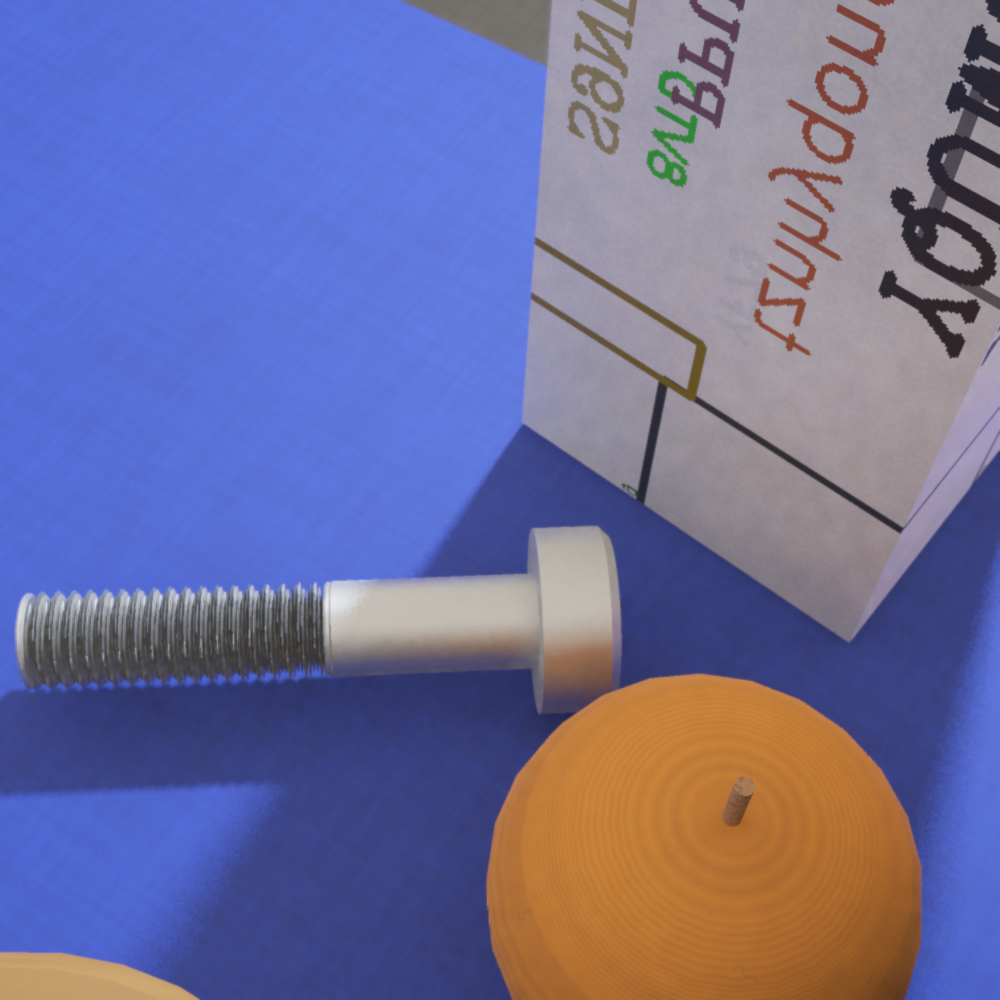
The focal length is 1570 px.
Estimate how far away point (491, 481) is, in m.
0.290
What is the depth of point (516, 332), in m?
0.309
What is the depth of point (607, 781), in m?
0.203
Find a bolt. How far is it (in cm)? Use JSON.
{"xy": [350, 628], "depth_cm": 24.8}
